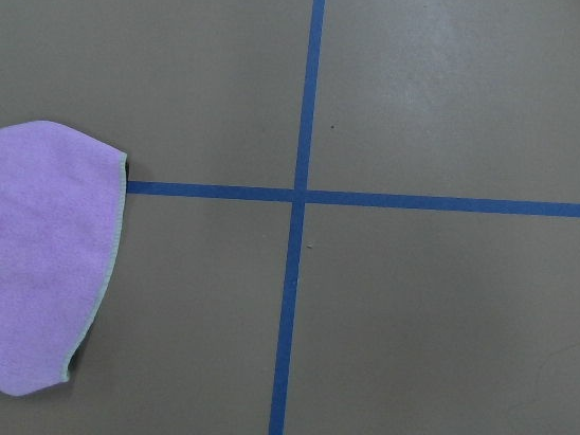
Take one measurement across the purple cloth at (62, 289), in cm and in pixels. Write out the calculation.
True size: about 18.6 cm
Endpoints: (62, 126), (62, 381)
Size in the image = 381 - 126 = 255 px
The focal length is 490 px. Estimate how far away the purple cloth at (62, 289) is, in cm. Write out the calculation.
Depth = focal length * true size / size in the image = 490 * 18.6 / 255 = 35.7 cm
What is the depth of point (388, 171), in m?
0.371
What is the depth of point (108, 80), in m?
0.405
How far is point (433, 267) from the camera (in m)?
0.352
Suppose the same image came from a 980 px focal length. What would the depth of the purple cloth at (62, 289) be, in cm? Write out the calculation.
Depth = focal length * true size / size in the image = 980 * 18.6 / 255 = 71.5 cm
